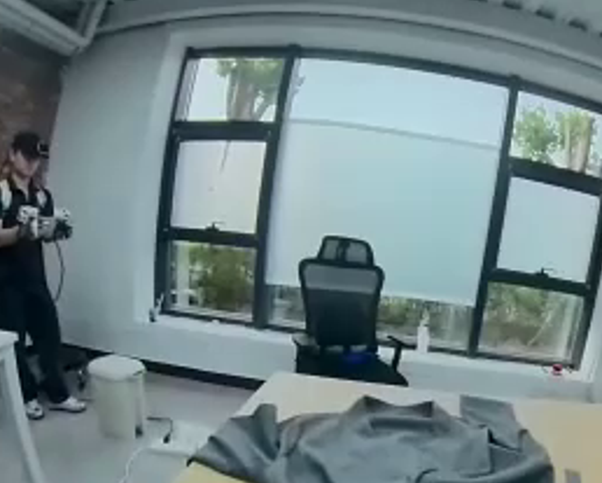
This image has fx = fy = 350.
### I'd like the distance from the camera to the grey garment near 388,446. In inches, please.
20.0 in

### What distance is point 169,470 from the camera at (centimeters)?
150.8 cm

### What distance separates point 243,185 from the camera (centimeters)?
288.2 cm

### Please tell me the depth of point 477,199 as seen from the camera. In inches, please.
93.1 in

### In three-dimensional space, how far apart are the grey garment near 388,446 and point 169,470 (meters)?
1.462 m

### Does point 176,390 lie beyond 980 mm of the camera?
yes

